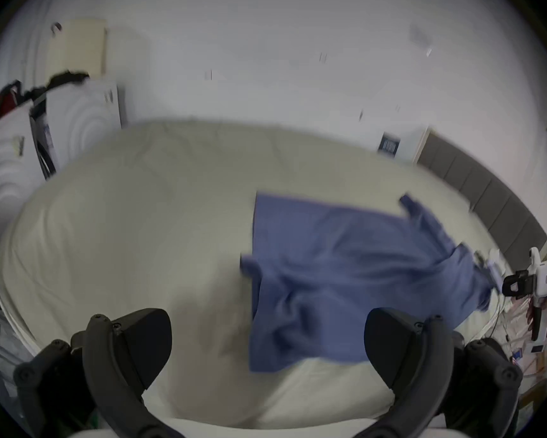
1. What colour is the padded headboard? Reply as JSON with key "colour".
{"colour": "grey"}
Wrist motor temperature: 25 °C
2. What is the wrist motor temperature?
25 °C
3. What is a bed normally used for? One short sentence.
It is used for sleeping or resting.
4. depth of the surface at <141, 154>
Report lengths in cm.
47.1 cm
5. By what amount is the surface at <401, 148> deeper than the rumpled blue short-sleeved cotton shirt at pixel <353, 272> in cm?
85.2 cm
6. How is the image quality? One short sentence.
The image is a bit soft and grainy, with dim, uneven light.
